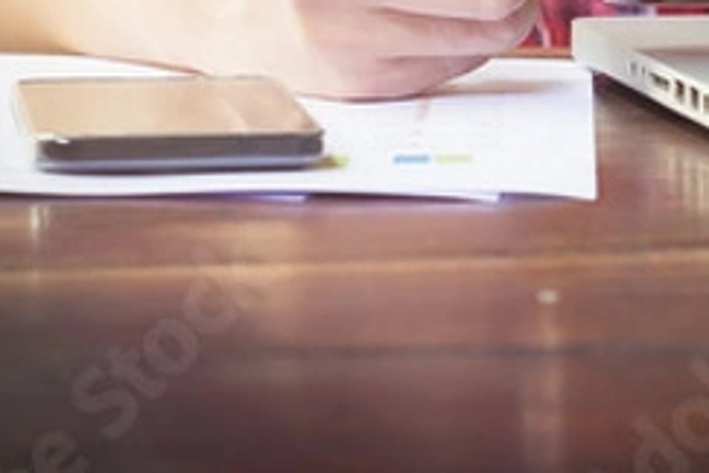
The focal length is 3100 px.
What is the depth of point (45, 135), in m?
0.882
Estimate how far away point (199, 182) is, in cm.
87.2
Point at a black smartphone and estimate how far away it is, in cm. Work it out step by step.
Position in the image: (167, 124)
Edge pixels: (18, 118), (319, 129)
Size in the image = sqrt((319 - 18)**2 + (129 - 118)**2) = 301 px
Actual size ~ 8.7 cm
Distance = focal length * actual size / size in the image = 3100 * 8.7 / 301 = 89.6 cm
